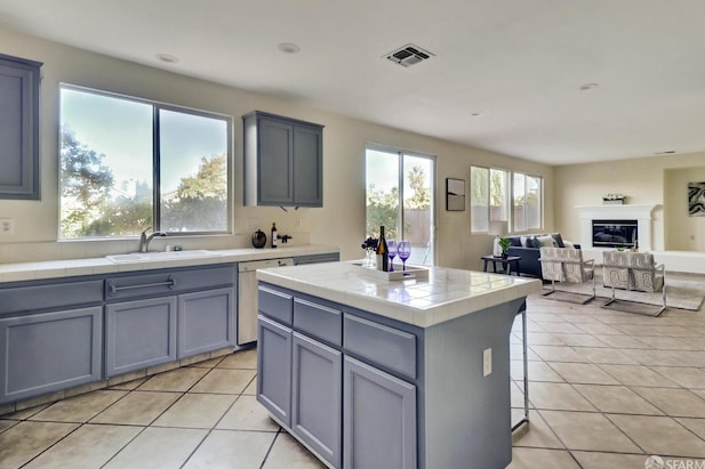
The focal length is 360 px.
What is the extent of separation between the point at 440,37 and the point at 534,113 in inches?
104

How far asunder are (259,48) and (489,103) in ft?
9.07

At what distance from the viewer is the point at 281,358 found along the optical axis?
6.62ft

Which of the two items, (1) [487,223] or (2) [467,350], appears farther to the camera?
(1) [487,223]

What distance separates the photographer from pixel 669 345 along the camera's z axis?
11.3ft

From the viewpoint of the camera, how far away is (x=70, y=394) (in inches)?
100

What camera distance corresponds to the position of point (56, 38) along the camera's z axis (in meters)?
2.73

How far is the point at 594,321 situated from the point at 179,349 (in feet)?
14.7

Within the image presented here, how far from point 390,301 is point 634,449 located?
1.72m

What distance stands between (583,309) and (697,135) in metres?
4.00

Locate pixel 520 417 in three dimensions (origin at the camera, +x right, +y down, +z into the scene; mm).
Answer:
(1055, 1146, 2236)

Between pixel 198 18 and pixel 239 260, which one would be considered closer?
pixel 198 18

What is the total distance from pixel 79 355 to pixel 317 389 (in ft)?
5.94

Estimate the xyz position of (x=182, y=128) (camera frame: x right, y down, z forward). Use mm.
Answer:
(-1658, -1037, 3497)

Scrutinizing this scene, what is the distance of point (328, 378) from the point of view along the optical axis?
169cm

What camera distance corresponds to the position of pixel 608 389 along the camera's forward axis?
2568 millimetres

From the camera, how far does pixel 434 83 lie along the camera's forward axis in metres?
3.65

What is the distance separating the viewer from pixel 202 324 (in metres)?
3.02

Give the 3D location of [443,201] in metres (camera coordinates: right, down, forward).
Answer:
(1.62, -0.59, 6.30)

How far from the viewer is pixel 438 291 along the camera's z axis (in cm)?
158

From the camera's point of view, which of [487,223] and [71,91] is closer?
[71,91]

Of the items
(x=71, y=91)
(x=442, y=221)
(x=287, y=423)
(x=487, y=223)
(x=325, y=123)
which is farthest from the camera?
(x=487, y=223)

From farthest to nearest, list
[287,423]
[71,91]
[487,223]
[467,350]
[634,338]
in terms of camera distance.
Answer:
[487,223] → [634,338] → [71,91] → [287,423] → [467,350]
